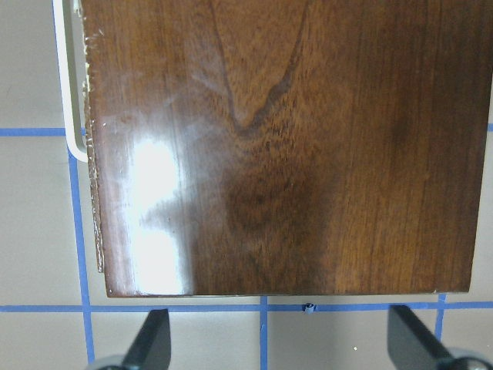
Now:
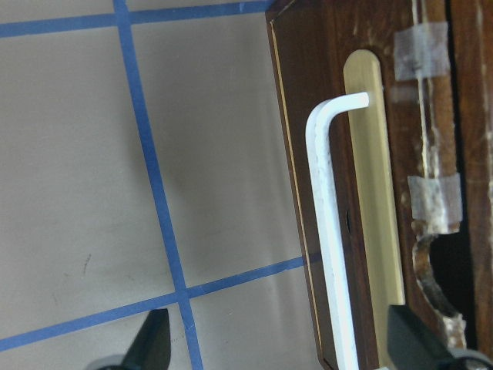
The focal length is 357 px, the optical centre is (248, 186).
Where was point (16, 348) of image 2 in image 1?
out of view
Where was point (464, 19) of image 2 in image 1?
out of view
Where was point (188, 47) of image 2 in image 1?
out of view
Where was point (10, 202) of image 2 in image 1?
out of view
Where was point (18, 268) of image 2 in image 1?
out of view
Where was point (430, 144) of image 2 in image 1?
out of view
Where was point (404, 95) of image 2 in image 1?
out of view
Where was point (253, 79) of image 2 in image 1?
out of view
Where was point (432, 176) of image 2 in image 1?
out of view
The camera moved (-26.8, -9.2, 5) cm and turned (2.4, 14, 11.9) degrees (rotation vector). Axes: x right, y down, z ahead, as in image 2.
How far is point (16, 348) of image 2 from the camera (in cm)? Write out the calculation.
In image 1: out of view, so can't triangulate
Depth ≈ 29.3 cm
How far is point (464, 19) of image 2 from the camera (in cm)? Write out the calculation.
In image 1: out of view, so can't triangulate
Depth ≈ 13.0 cm
